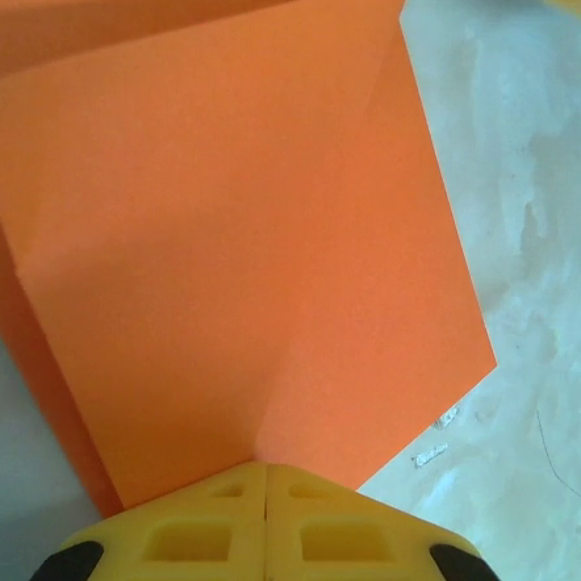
(1) in gripper-cam coordinates, is the orange sheet seen at (225, 343) an up move or a down move? Reply in plain English.
Solution: Nudge it up.
(2) How far left/right must the TCP travel to sit in line with the orange sheet seen at (225, 343)? Reply in plain English.
Solution: Maybe 0.7 centimeters left.
(3) How far is the orange sheet seen at (225, 343) beyond where the jaws currently end, along the gripper axis? Reply in plain English.
Solution: 0.5 centimeters.
